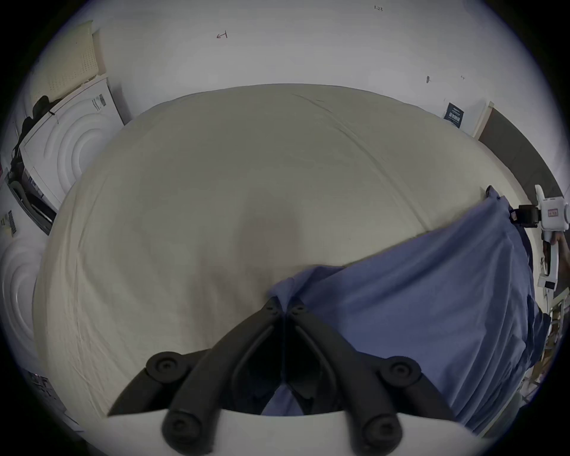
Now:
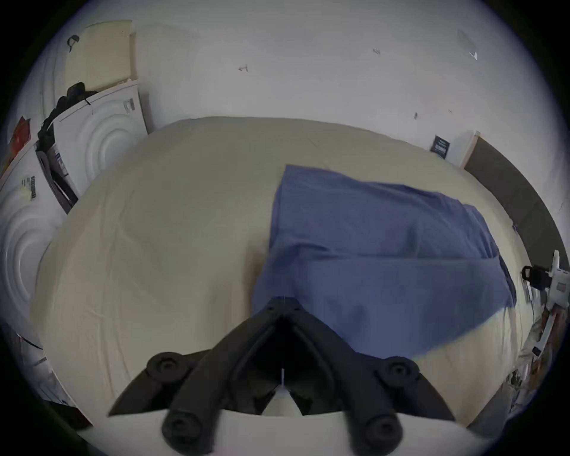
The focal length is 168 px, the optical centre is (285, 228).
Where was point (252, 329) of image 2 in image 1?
on the gripper
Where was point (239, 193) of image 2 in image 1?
[215, 190]
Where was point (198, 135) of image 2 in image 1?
[171, 116]
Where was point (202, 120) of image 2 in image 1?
[180, 100]
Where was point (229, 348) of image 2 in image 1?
on the gripper
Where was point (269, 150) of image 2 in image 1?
[260, 118]
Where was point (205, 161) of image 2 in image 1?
[173, 146]
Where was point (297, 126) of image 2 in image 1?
[293, 90]
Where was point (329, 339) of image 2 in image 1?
on the gripper
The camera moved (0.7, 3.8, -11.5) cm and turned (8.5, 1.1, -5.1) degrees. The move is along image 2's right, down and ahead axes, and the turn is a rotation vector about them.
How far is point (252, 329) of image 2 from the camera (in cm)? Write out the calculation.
Same point in image 1: it moves with the camera, so can't triangulate
Depth ≈ 7.2 cm
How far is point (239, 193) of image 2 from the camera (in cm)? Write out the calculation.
Same point in image 1: (215, 190)
Lens distortion: too large to triangulate
Depth ≈ 28.0 cm
